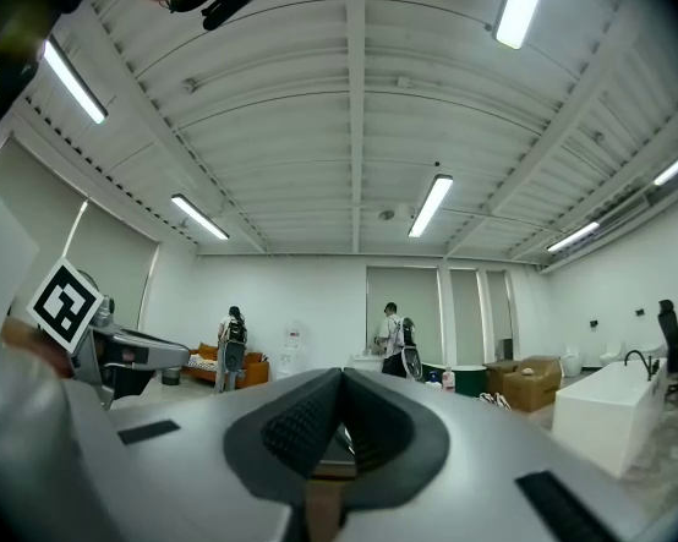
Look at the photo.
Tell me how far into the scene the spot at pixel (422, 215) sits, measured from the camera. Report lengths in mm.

Its depth is about 2063 mm.

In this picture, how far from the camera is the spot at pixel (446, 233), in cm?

About 289.3 cm from the camera.

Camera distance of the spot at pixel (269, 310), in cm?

The camera is 335.6 cm from the spot at pixel (269, 310).

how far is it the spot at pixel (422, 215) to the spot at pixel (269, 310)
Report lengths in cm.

Looks like 300.8 cm.

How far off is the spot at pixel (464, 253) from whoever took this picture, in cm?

About 326.7 cm.

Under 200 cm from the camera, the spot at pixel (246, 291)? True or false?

false

